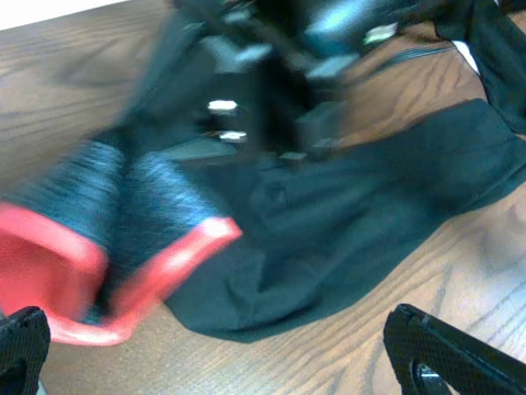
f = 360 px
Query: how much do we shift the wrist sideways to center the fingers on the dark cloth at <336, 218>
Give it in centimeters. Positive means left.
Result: -13.5
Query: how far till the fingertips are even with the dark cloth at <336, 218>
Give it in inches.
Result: 11.2
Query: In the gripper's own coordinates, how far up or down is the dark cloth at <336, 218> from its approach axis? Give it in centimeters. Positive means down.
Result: 12.8
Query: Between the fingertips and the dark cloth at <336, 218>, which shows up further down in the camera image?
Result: the fingertips
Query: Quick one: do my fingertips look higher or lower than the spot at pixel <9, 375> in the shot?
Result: higher
